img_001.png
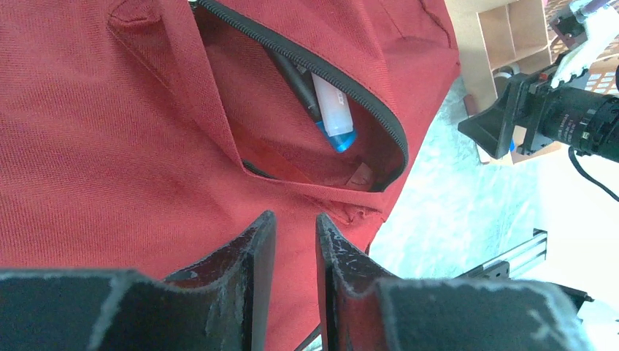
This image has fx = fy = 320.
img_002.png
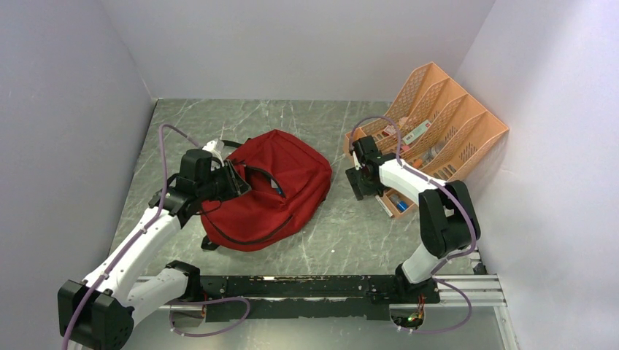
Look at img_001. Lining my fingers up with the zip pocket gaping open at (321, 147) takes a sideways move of 16 mm right.
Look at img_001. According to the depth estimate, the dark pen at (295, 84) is 227 mm from the camera.
